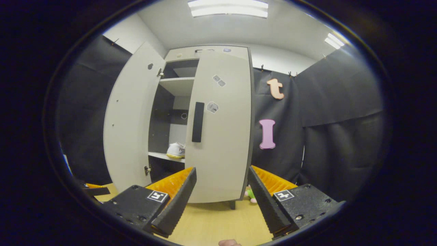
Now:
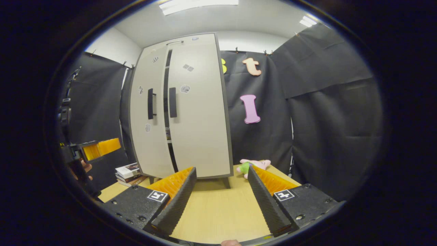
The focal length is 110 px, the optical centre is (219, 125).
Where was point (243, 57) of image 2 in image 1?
[268, 77]
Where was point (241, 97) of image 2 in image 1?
[260, 121]
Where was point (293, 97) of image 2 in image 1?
[310, 126]
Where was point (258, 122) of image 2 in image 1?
[272, 149]
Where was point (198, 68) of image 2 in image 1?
[229, 84]
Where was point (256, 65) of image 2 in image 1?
[279, 88]
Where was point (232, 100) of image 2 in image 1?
[252, 123]
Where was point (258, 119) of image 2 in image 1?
[273, 145]
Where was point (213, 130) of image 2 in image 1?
[234, 158]
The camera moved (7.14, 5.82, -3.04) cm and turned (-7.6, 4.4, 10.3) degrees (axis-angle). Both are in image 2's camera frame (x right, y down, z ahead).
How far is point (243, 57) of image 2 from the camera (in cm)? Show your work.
Same point in image 1: (268, 77)
Lens distortion: too large to triangulate
Depth ~ 102.3 cm
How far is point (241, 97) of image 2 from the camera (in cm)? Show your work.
Same point in image 1: (260, 121)
Lens distortion: too large to triangulate
Depth ~ 99.8 cm
